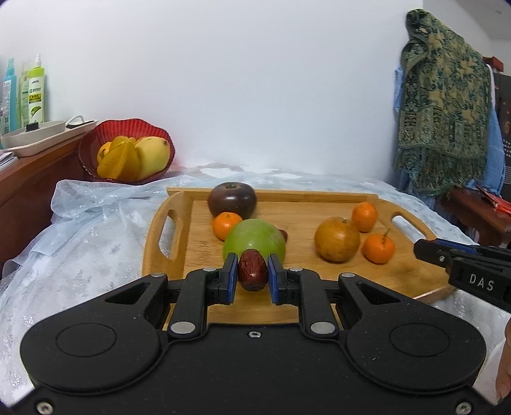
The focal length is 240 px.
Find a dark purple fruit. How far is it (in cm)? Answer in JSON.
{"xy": [232, 199], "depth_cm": 29.9}
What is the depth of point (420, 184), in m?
0.600
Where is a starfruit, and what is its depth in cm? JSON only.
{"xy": [120, 160], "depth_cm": 37.6}
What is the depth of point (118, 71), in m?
0.495
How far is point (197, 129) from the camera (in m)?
0.612
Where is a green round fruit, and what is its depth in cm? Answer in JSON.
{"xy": [255, 239], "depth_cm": 19.9}
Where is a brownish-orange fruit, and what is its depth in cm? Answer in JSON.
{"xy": [337, 239], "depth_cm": 24.1}
